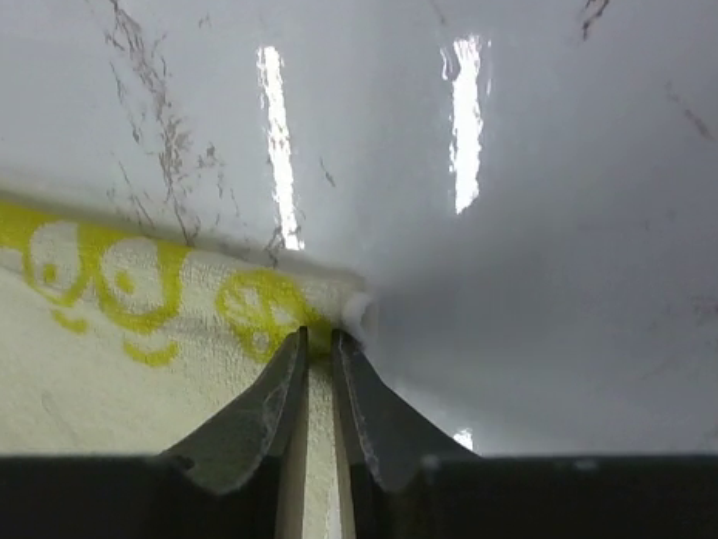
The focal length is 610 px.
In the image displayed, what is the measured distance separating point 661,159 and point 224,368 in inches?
4.76

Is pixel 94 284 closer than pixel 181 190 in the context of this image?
No

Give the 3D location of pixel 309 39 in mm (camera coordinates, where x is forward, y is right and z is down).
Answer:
(123, -10, -47)

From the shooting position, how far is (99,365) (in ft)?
0.666

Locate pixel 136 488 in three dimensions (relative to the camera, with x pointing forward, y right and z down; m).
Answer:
(0.041, -0.015, 0.015)

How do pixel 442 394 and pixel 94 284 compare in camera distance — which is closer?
pixel 442 394

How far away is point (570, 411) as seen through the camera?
0.415 feet

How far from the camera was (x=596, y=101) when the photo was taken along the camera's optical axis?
0.330ft

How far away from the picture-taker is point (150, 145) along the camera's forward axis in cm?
16.1

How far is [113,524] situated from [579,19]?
96 millimetres

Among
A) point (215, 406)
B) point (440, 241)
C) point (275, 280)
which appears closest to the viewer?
point (215, 406)

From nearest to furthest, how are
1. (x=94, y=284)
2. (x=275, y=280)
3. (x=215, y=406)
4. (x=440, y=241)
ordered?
(x=215, y=406) < (x=440, y=241) < (x=275, y=280) < (x=94, y=284)

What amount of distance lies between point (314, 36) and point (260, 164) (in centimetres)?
3.4

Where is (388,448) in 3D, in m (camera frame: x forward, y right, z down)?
(0.084, 0.004, 0.025)

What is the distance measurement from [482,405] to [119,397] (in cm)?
12.9

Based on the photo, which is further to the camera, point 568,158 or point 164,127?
point 164,127

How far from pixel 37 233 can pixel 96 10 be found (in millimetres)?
82

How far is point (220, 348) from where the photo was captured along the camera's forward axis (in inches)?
6.57

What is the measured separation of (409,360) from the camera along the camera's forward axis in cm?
14.4

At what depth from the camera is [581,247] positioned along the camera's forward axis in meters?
0.112

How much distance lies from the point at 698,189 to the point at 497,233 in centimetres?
3.5

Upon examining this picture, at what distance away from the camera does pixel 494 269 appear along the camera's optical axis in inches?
4.83

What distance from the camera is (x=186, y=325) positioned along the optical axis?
0.560 feet
